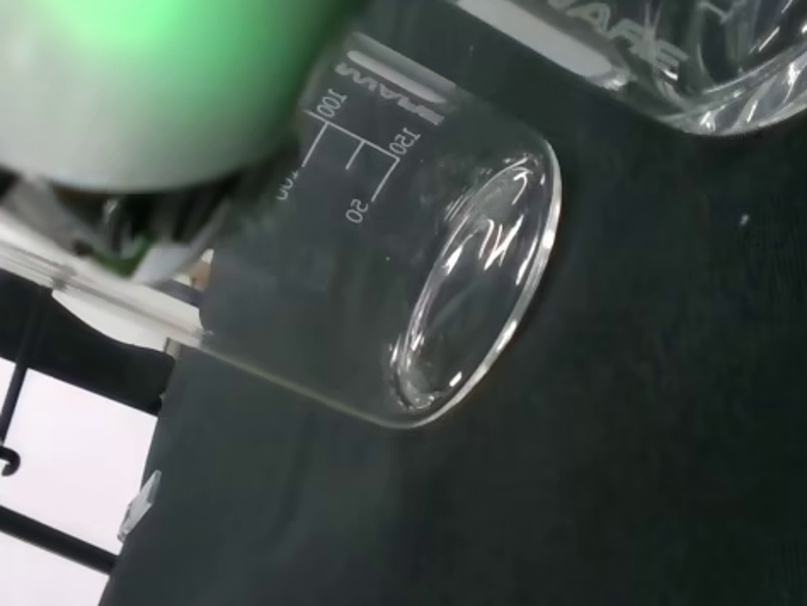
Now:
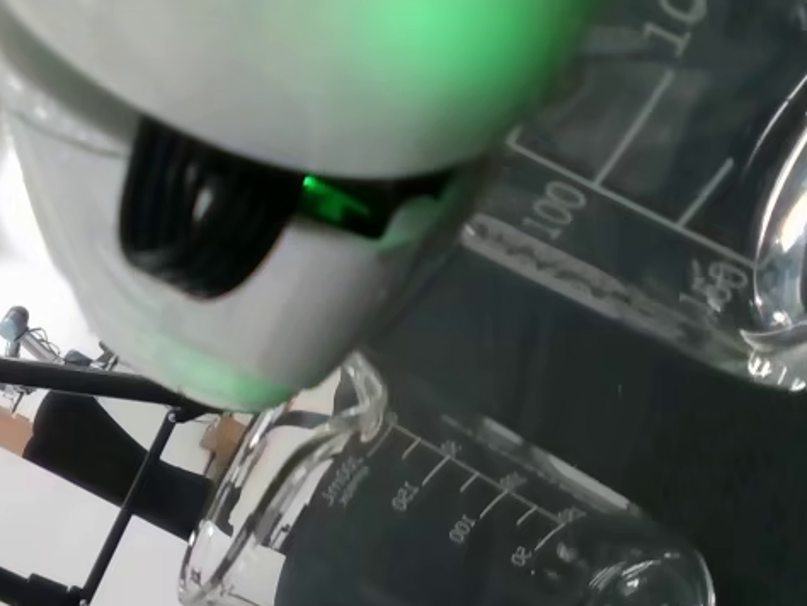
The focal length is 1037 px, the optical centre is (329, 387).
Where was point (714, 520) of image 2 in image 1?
[563, 111]
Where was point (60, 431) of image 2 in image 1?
[5, 318]
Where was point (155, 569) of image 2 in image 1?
[117, 443]
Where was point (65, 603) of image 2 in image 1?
out of view
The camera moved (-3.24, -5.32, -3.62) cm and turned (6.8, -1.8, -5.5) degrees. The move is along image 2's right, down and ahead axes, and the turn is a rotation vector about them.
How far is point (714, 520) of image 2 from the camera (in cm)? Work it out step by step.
In image 1: (563, 111)
Lens distortion: small
Without the rotation = (563, 111) rotated by (-6.8, 1.8, 5.5) degrees = (611, 262)
Parallax in y = 262 − 520 = -258 px
Pixels from centre = 262 − 387 = -125 px
Depth = (focal length × move down − pixels from centre × move ahead) / parallax = (1037 × (-5.32) − (-125) × (-3.62)) / (-258) = (-5516.84 − 452.5) / (-258) = -5969.34 / (-258) = 23.1 cm
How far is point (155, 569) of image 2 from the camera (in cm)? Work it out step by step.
In image 1: (117, 443)
Lens distortion: small
Without the rotation = (117, 443) rotated by (-6.8, 1.8, 5.5) degrees = (138, 548)
Parallax in y = 548 − 569 = -21 px
Pixels from centre = 548 − 387 = 161 px
Depth = (focal length × move down − pixels from centre × move ahead) / parallax = (1037 × (-5.32) − 161 × (-3.62)) / (-21) = (-5516.84 − (-582.82)) / (-21) = -4934.02 / (-21) = 235.0 cm
